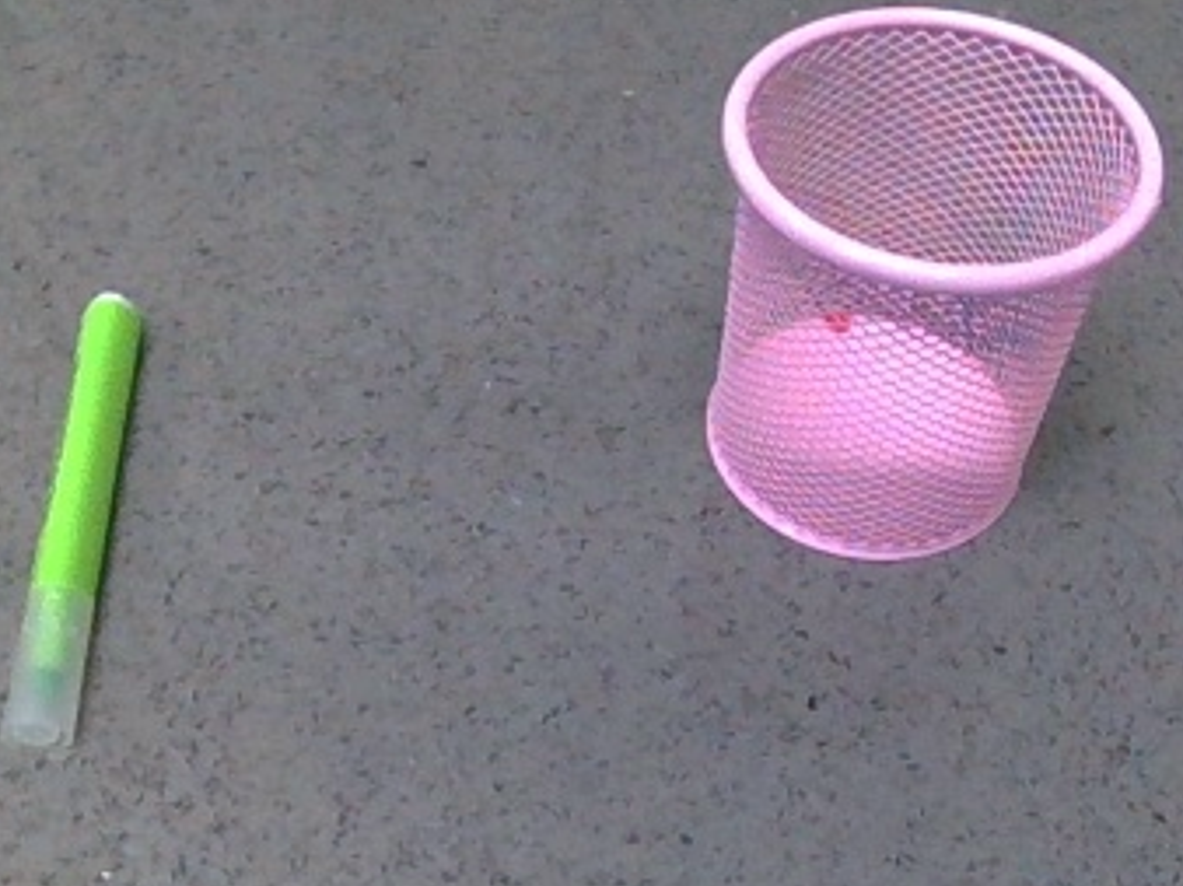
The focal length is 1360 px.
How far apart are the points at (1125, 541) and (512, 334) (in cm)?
17.0
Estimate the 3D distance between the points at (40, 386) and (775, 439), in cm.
19.7
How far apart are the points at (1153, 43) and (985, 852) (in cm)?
31.4
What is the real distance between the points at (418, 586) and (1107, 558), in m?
0.170
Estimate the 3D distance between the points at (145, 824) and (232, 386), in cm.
12.5
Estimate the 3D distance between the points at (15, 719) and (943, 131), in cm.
25.7
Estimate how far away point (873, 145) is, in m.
0.341
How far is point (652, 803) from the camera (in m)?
0.296
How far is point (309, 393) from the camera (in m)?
0.368
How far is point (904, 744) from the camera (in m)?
0.306
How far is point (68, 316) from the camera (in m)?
0.384
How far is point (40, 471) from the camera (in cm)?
34.9
